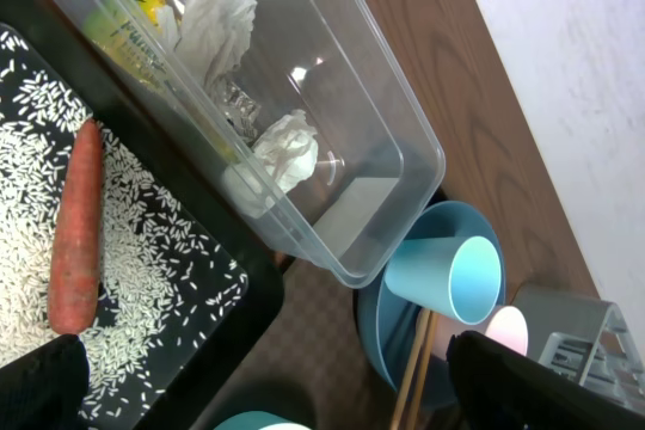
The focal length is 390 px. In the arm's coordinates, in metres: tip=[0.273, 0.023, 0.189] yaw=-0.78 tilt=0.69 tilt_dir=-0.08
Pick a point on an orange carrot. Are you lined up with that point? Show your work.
Orange carrot: at (75, 274)
Where the gripper would land if it went straight down: (109, 256)
Offset right in the image ≈ -0.023 m
Offset up in the image ≈ -0.006 m
Image right, in the arm's axes = (cos(yaw), sin(yaw)) = (cos(-0.78), sin(-0.78)) = (0.711, -0.703)
Image up, in the arm's axes = (-sin(yaw), cos(yaw)) = (0.703, 0.711)
Move = offset right × image right + offset up × image up = -0.023 × (0.711, -0.703) + (-0.006) × (0.703, 0.711) = (-0.021, 0.012) m
New position = tip + move = (0.273, 0.023) + (-0.021, 0.012) = (0.252, 0.035) m
Length of the move = √((-0.021)² + 0.012²) = 0.024 m
Lined up (within 0.02 m)? 0.024 ≥ 0.02, so no
